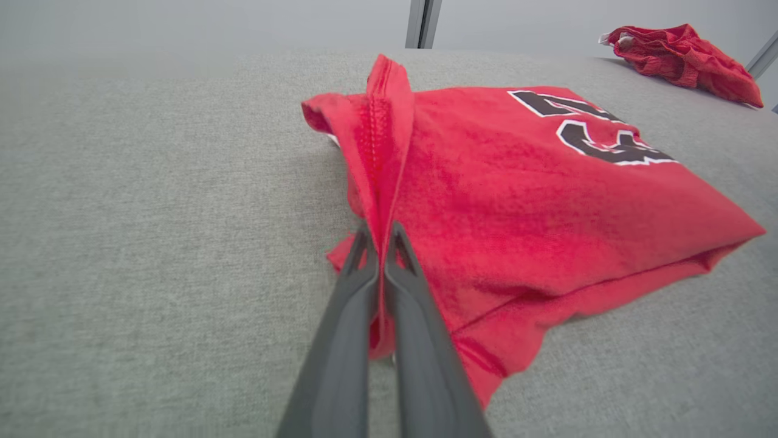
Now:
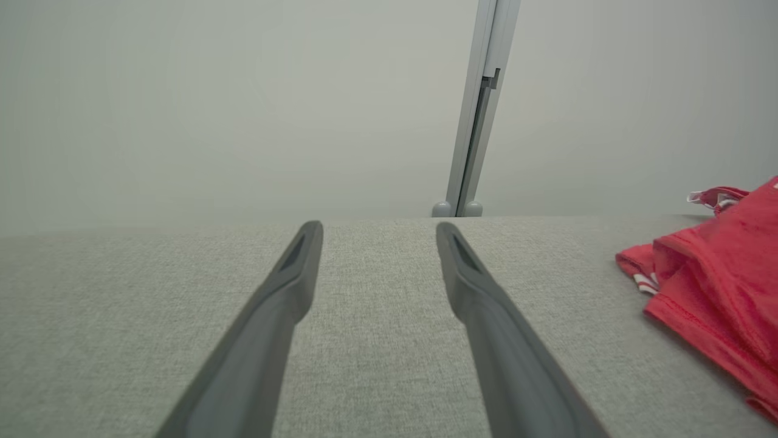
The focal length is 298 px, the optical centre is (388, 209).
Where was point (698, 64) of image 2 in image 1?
out of view
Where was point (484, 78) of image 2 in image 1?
out of view
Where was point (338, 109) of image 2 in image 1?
out of view
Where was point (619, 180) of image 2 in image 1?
[563, 41]
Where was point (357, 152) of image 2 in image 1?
out of view
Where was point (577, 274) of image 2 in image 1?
[477, 69]
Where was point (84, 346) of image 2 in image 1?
[118, 94]
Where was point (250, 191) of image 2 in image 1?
[213, 42]
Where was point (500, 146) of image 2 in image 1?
out of view
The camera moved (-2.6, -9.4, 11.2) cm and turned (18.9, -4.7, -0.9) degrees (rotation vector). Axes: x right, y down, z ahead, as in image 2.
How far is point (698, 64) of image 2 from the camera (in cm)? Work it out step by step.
Match in image 1: out of view, so can't triangulate
Depth ≈ 55.9 cm
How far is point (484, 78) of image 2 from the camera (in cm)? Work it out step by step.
Match in image 1: out of view, so can't triangulate
Depth ≈ 54.6 cm
